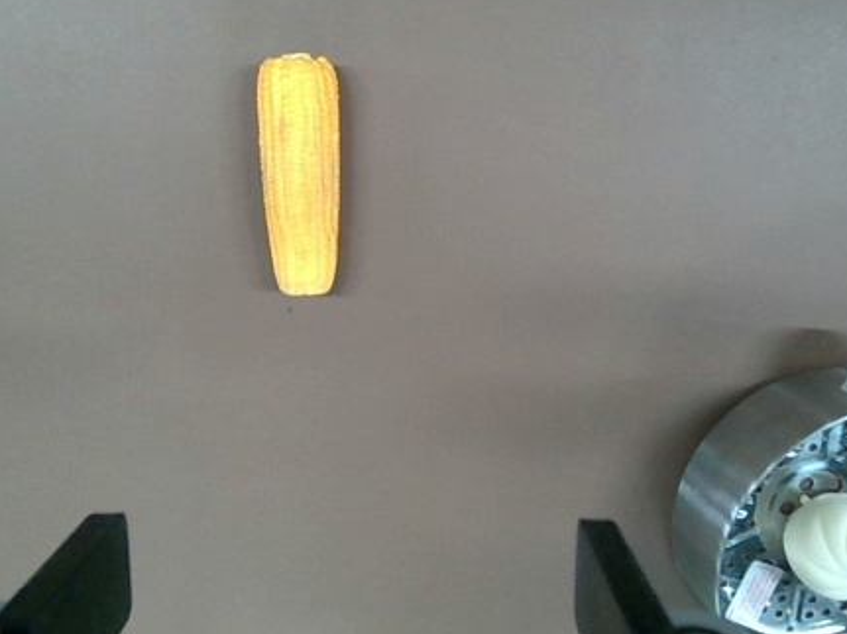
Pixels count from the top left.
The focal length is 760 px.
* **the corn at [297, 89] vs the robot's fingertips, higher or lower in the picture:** higher
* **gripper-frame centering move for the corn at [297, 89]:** left: 5.4 cm, then up: 12.8 cm
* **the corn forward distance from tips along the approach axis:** 31.5 cm
